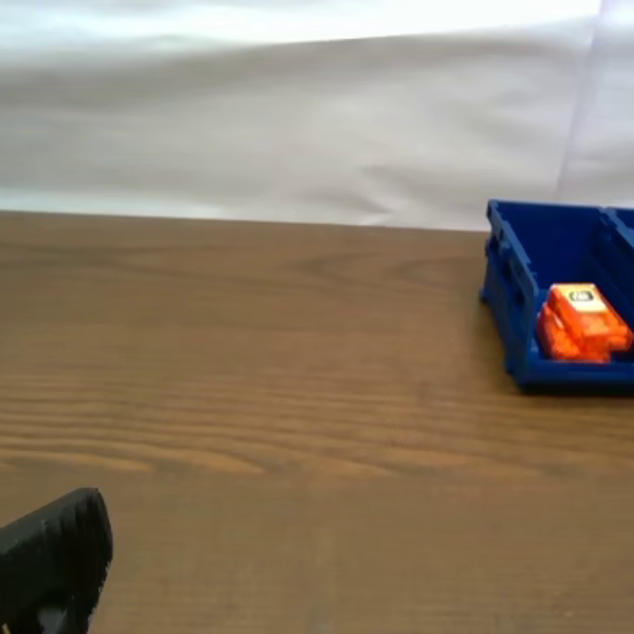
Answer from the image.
[request] Work out how far the gripper fingertips are from the orange candy. Roughly is fine.
[reply] Around 32 cm.
